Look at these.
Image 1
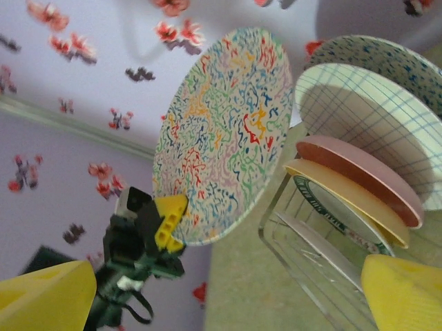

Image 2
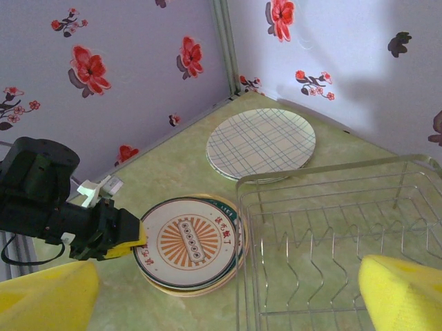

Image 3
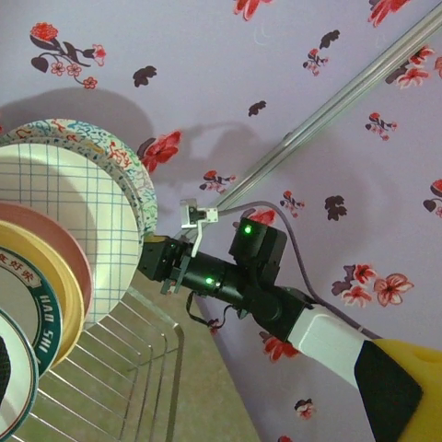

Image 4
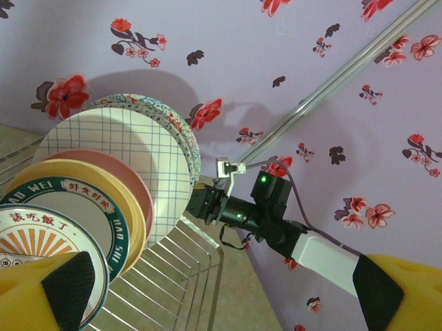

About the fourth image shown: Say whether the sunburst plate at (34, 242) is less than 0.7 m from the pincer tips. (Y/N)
Y
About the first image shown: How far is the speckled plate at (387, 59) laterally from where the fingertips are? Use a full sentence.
With respect to the gripper tips, the lateral displacement of the speckled plate at (387, 59) is 0.177 m to the right.
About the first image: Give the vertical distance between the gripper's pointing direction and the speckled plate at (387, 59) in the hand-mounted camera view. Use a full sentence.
In the end effector frame, the vertical misalignment between the approach axis and the speckled plate at (387, 59) is 0.057 m up.
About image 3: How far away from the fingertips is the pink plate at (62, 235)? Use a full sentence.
The Euclidean distance from the gripper fingertips to the pink plate at (62, 235) is 0.318 m.
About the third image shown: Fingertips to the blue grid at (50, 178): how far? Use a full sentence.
The distance from the fingertips to the blue grid at (50, 178) is 0.394 m.
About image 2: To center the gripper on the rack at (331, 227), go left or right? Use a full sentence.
The rack at (331, 227) is positioned to the gripper's right.
